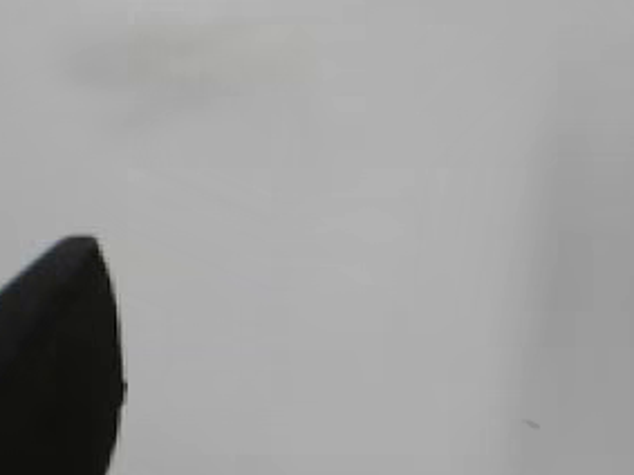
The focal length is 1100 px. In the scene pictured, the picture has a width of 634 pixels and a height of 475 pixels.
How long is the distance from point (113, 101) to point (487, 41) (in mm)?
117

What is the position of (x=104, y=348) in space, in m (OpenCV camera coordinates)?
(-0.022, 0.011, 0.121)

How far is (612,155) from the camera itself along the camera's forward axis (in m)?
0.319

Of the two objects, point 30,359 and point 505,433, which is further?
point 505,433

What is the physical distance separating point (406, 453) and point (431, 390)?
0.80 inches

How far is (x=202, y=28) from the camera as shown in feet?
1.103

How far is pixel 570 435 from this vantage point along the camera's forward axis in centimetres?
33.3

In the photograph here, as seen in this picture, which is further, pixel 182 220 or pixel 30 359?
pixel 182 220

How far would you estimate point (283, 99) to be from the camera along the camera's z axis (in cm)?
33.4

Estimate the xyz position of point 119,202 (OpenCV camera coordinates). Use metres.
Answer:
(-0.061, -0.011, 0.350)

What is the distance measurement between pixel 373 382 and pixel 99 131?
11.4cm

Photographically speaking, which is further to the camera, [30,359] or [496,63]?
[496,63]

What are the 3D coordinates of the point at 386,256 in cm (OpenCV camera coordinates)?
(2.1, 0.6, 33.5)

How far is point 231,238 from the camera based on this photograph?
0.343 metres

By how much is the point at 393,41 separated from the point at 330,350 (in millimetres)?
96

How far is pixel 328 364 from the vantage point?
34.3 centimetres

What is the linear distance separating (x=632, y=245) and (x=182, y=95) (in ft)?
0.471

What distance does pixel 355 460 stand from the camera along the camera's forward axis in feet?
1.130

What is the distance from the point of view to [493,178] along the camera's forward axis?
0.326m

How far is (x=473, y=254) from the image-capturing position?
330 mm
